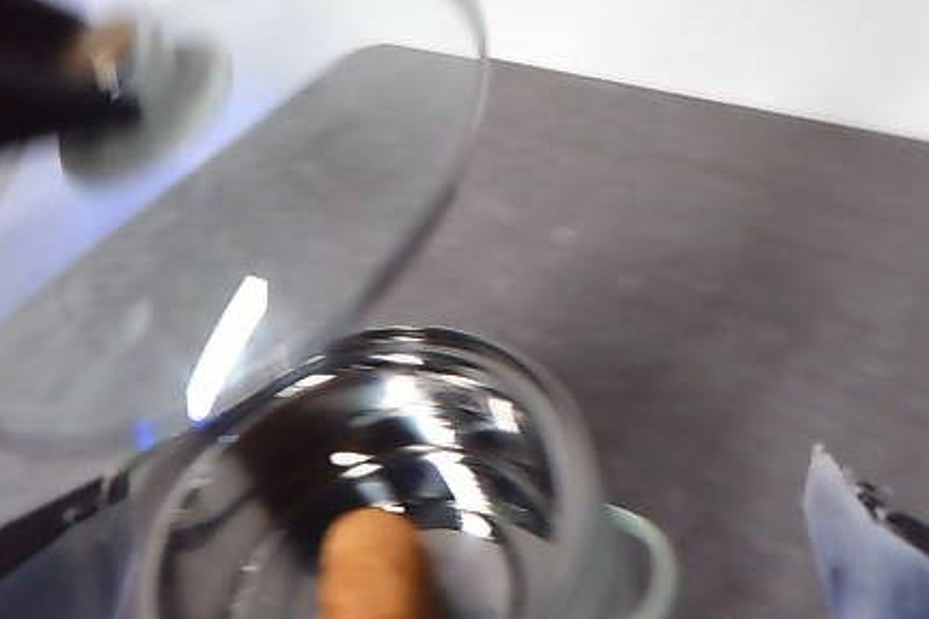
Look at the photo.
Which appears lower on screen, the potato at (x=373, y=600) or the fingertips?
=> the potato at (x=373, y=600)
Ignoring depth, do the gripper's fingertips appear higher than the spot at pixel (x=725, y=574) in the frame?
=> yes
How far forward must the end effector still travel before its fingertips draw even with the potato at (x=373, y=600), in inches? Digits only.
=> 10.4
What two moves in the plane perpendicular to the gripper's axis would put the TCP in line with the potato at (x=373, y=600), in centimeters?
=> left by 5.0, down by 22.2
